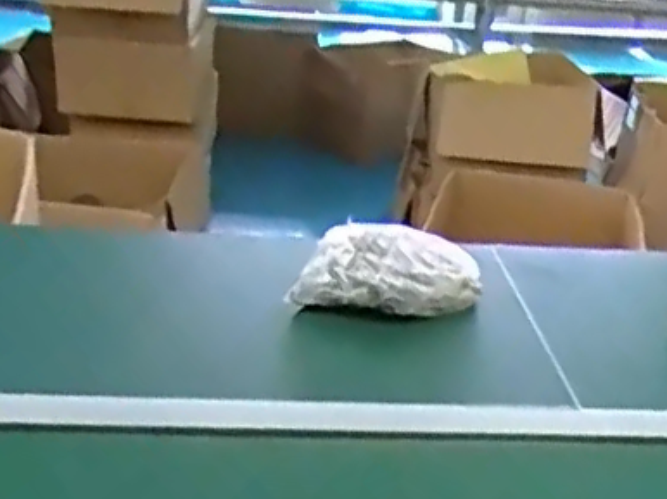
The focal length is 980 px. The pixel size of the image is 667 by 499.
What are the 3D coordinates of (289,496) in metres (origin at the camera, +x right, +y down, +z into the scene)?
(-0.033, 0.185, 0.735)

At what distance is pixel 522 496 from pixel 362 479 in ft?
0.43

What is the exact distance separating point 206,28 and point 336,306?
1.82 m

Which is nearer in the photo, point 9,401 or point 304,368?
point 9,401

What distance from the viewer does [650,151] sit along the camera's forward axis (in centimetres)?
248.0

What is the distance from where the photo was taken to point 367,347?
1.03 metres

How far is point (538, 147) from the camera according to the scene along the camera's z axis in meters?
2.68

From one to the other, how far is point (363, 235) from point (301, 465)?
0.35 m

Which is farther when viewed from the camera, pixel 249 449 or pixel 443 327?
pixel 443 327

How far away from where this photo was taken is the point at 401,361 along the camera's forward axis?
1.03 m

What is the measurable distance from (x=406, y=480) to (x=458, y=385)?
290 millimetres

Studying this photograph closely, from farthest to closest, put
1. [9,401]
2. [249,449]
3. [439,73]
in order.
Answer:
[439,73]
[9,401]
[249,449]

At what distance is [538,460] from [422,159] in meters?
2.06

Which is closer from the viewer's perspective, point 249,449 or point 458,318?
point 249,449

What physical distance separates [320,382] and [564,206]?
4.307 ft

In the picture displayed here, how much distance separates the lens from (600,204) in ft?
7.26

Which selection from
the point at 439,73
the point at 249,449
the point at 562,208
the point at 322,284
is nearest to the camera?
the point at 249,449

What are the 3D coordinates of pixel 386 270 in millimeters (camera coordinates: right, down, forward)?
(53, 21, 984)

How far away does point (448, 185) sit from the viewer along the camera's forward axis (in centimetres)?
221.6

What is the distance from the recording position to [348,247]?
3.358 ft

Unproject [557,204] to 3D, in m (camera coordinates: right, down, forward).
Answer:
(0.505, -0.102, 2.205)

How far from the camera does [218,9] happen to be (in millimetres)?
2624

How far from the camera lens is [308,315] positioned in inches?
39.99
